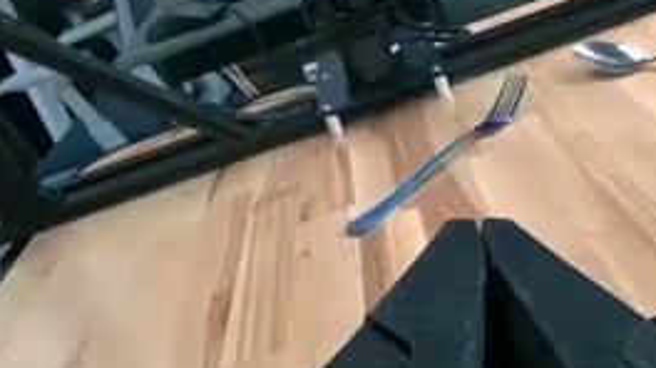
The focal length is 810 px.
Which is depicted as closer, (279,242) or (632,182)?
(632,182)

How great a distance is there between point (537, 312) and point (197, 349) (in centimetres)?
44.6

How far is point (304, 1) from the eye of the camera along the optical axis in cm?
75.4

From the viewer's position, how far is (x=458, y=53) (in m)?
0.79

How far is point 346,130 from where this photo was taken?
29.49 inches

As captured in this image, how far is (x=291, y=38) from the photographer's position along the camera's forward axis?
1.15 metres

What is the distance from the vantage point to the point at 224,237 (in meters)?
0.64

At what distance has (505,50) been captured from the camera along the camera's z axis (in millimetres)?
755

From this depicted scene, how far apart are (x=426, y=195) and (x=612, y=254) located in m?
0.17

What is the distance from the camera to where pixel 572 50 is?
2.351ft

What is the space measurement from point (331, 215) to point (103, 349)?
7.00 inches

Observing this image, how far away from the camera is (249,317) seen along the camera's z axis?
513 millimetres

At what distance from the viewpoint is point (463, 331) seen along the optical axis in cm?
7.2

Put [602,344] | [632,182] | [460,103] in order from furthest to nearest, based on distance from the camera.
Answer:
[460,103], [632,182], [602,344]

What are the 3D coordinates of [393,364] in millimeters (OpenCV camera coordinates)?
(6, 15, 67)

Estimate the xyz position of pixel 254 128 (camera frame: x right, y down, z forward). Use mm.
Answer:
(-69, -56, 799)

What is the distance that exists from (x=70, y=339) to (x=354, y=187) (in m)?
0.23

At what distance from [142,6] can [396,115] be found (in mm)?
1658

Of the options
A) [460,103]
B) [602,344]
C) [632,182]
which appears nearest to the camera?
[602,344]

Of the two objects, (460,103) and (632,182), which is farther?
(460,103)

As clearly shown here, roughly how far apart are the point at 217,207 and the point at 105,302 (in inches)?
4.99

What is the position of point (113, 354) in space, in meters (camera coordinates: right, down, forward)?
(-0.135, 0.107, 0.538)

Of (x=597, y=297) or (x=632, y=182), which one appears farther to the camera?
(x=632, y=182)
